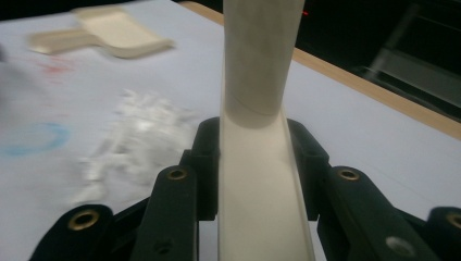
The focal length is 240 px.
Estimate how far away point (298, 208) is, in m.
0.073
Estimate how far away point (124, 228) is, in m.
0.064
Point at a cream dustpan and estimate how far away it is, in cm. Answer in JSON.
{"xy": [111, 30], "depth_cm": 41.5}
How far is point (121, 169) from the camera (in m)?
0.223
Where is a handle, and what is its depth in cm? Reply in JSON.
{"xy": [48, 42], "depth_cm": 33.5}
